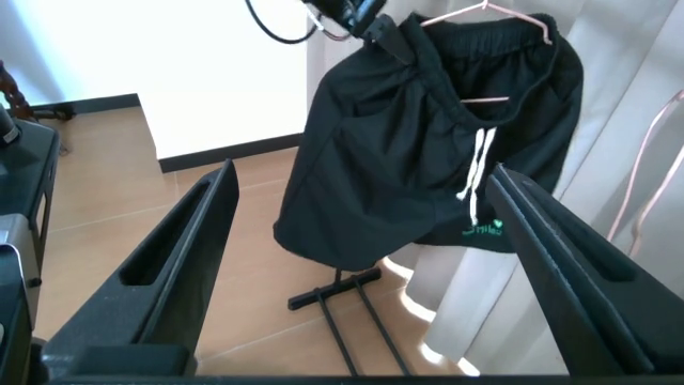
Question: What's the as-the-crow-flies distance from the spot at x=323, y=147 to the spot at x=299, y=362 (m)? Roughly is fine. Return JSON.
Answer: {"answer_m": 0.9}

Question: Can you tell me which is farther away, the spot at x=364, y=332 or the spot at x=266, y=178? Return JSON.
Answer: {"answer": "spot at x=266, y=178"}

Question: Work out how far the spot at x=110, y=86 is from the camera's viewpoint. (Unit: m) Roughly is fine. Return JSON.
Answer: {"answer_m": 2.1}

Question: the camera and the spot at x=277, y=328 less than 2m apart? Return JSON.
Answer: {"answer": true}

